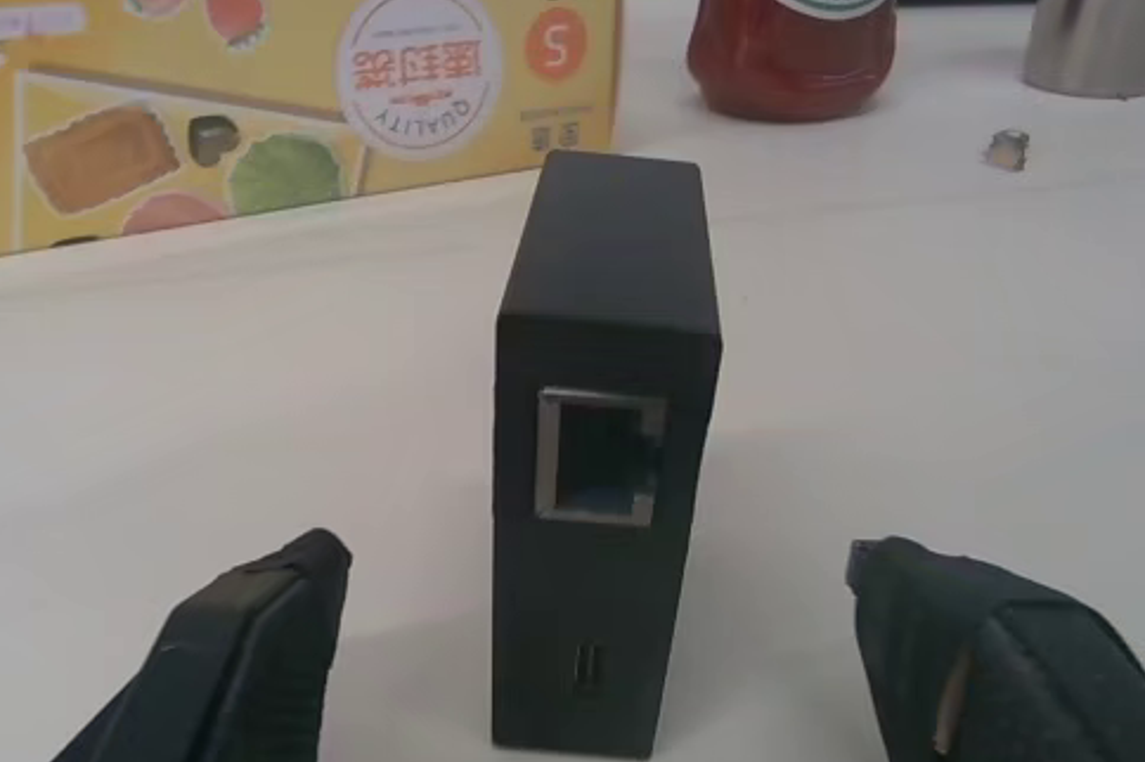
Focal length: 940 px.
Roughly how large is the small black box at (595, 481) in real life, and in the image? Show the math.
Actual size ≈ 7.3 cm
Edges: (571, 752), (625, 160)
Apparent size = √((625 - 571)² + (752 - 160)²) = 594 px
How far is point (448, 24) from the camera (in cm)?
24.8
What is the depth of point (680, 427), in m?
0.08
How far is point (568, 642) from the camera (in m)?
0.10
